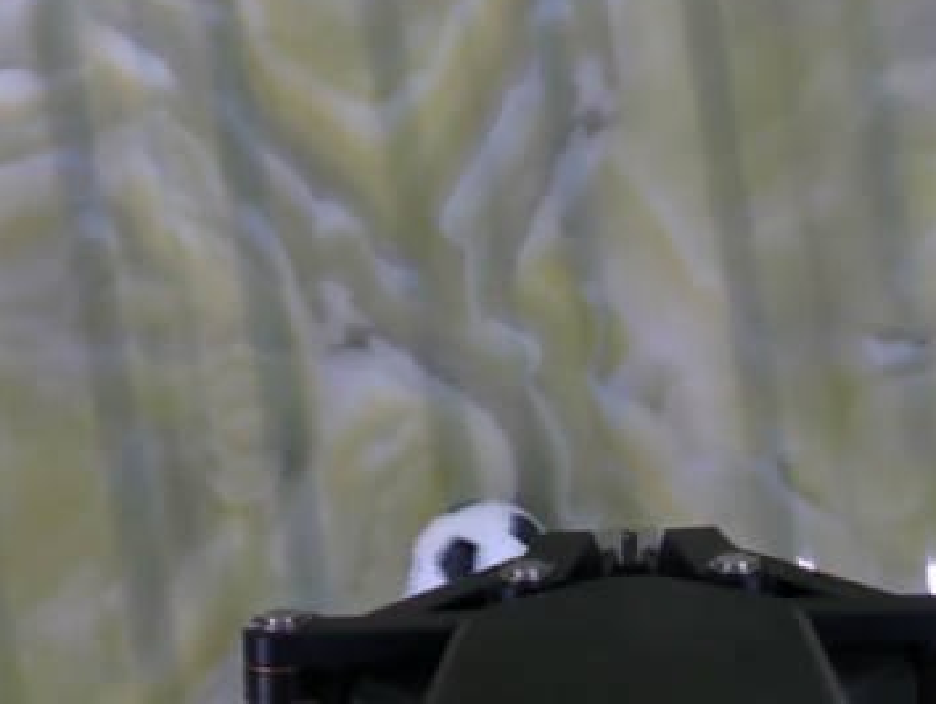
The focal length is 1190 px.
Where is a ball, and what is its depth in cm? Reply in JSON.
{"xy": [471, 538], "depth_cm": 27.3}
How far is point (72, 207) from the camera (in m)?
0.30
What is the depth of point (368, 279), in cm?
30.0
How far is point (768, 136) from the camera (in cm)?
30.3
